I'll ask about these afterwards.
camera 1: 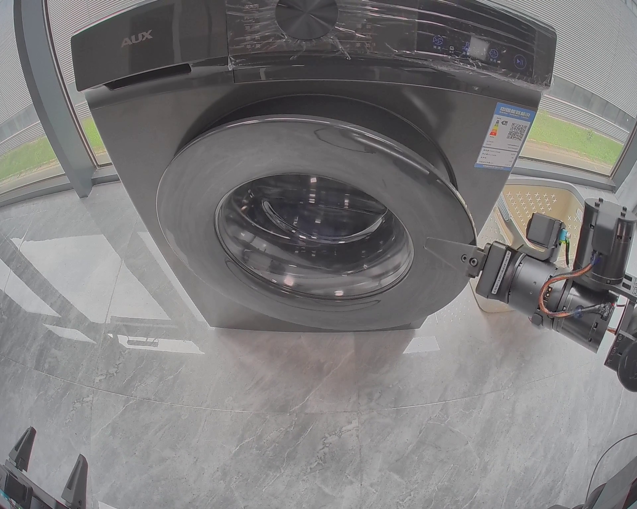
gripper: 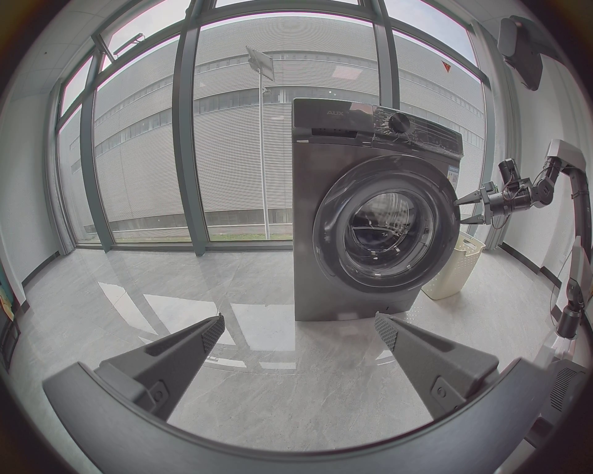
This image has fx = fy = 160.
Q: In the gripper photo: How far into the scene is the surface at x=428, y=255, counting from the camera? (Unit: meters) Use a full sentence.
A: The depth of the surface at x=428, y=255 is 0.523 m.
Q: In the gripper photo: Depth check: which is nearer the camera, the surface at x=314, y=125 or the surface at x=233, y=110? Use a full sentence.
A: The surface at x=314, y=125 and the surface at x=233, y=110 differ in depth, and the closer of them is the surface at x=314, y=125.
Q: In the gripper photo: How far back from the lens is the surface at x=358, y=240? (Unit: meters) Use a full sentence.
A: From the lens, the surface at x=358, y=240 is about 0.508 m away.
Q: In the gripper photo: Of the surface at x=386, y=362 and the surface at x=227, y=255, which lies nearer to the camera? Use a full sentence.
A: Of the surface at x=386, y=362 and the surface at x=227, y=255, nearest the camera position is the surface at x=386, y=362.
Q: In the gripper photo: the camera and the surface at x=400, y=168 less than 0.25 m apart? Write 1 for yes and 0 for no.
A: 0
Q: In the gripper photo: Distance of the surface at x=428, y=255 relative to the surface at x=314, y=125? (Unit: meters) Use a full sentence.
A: Between the surface at x=314, y=125 and the surface at x=428, y=255, the distance is 0.625 m.
